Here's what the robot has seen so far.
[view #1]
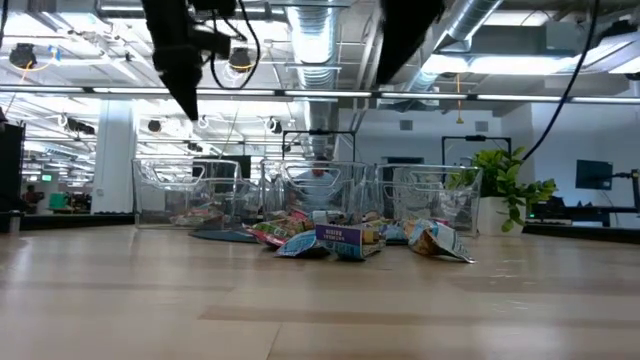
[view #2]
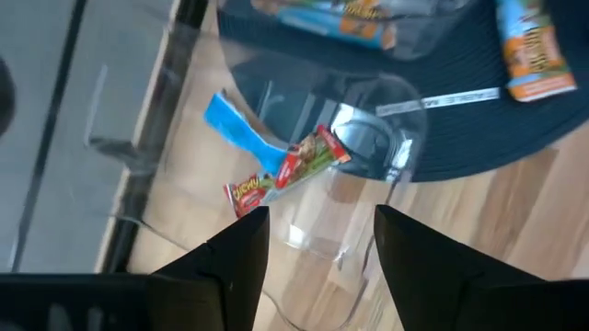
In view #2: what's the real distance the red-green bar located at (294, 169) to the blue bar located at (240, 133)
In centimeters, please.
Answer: 6 cm
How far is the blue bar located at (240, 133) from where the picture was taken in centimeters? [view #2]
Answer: 28 cm
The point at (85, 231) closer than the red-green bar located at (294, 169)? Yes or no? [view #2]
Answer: no
